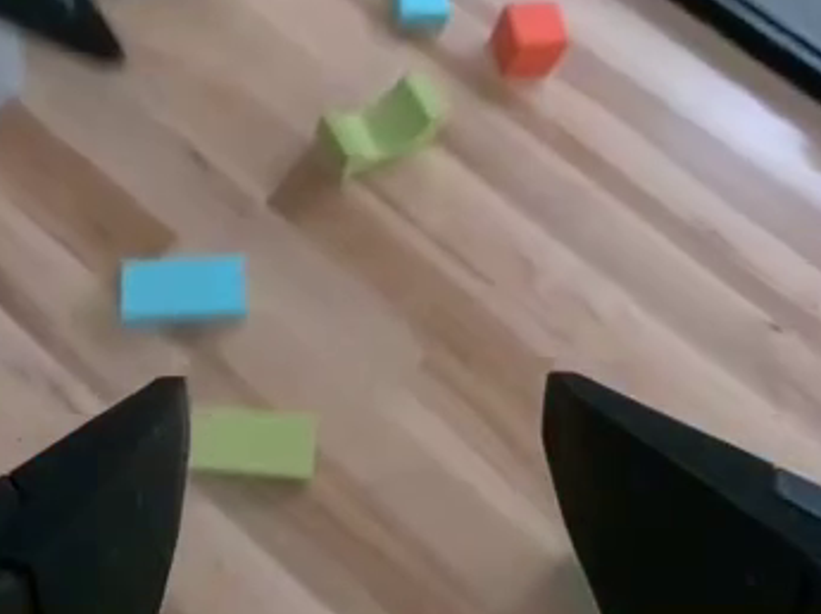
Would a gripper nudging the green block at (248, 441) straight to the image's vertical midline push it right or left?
right
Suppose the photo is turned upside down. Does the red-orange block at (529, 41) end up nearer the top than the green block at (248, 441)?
no
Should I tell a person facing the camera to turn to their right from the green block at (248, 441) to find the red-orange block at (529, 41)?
no
